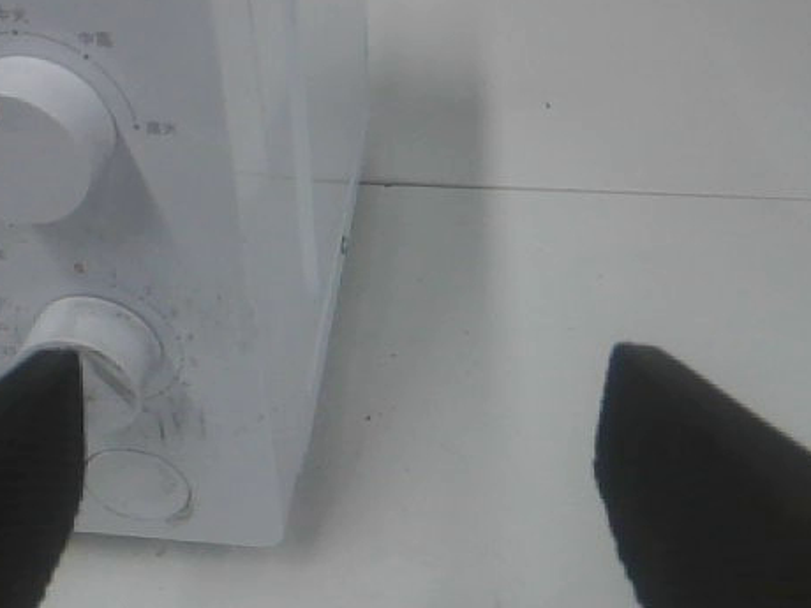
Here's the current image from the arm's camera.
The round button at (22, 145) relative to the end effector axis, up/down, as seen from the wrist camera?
Just 0.4 in up.
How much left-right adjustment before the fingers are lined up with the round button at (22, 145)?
That's 2.8 in to the left.
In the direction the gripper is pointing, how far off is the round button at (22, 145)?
3.5 in forward.
